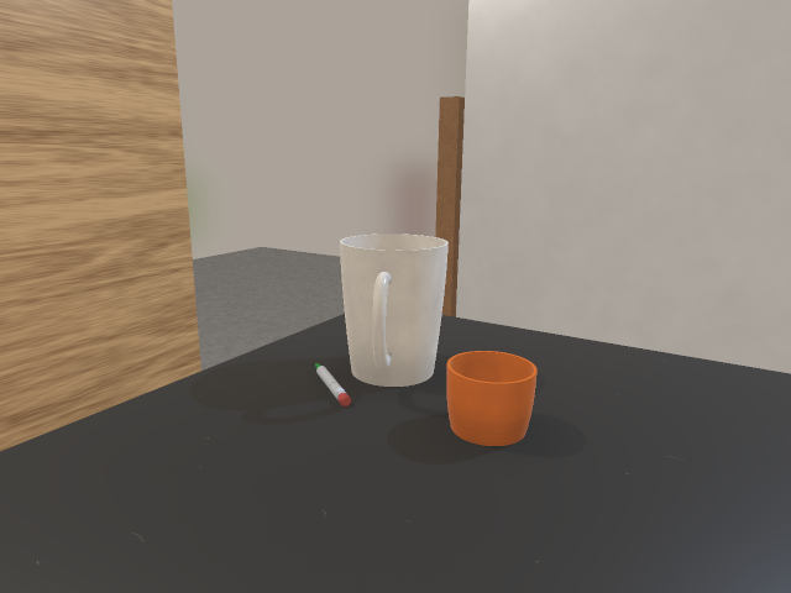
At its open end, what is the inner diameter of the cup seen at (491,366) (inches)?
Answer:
2
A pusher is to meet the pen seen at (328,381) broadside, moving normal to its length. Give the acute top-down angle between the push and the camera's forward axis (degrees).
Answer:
67
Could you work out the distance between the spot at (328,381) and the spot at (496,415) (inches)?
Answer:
6
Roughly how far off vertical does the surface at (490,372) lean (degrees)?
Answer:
2
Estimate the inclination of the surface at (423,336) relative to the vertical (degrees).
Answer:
6
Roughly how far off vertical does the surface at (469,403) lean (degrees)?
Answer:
3
